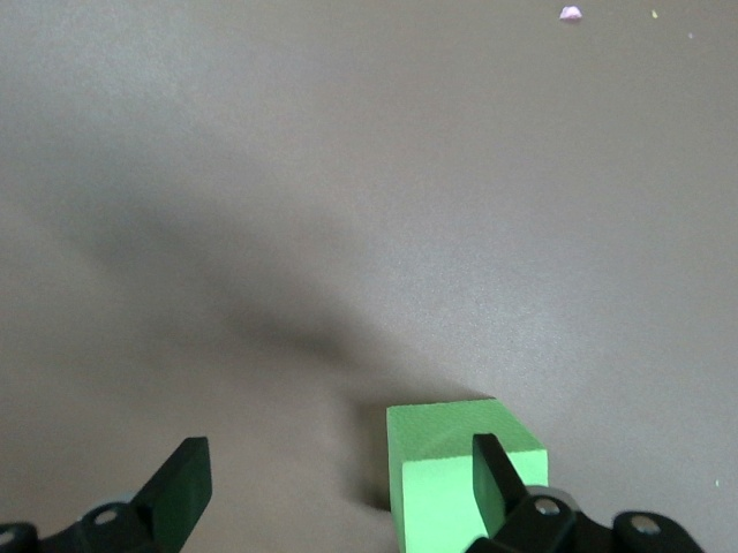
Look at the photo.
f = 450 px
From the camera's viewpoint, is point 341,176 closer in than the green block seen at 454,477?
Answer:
No
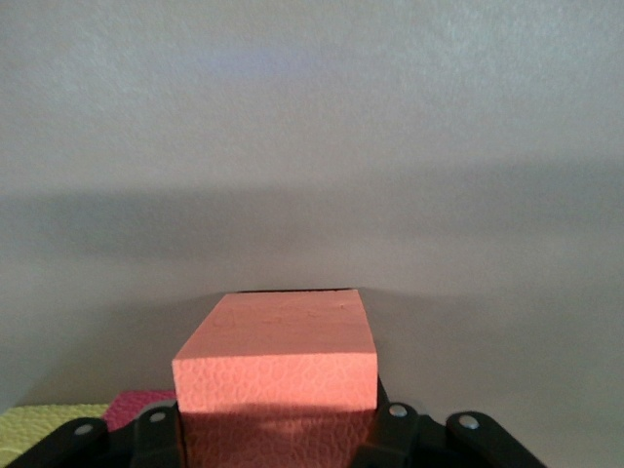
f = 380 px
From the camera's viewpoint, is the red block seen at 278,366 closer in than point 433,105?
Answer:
Yes
